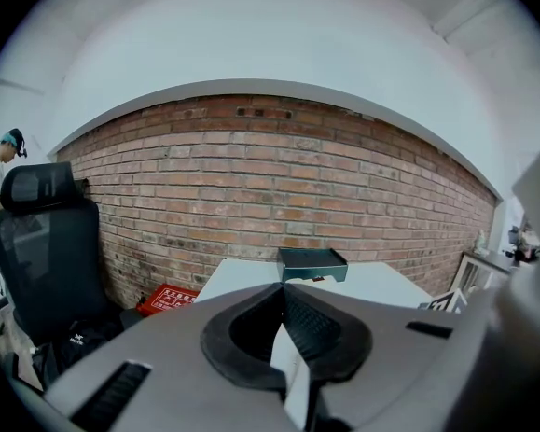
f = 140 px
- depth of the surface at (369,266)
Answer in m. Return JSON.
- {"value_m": 0.566}
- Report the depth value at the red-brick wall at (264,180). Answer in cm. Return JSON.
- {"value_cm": 55.0}
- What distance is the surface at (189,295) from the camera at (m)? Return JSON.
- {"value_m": 0.618}
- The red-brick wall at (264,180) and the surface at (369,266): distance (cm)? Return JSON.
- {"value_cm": 63.6}
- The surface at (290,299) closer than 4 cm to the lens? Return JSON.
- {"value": false}
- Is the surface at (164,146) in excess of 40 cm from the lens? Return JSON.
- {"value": true}
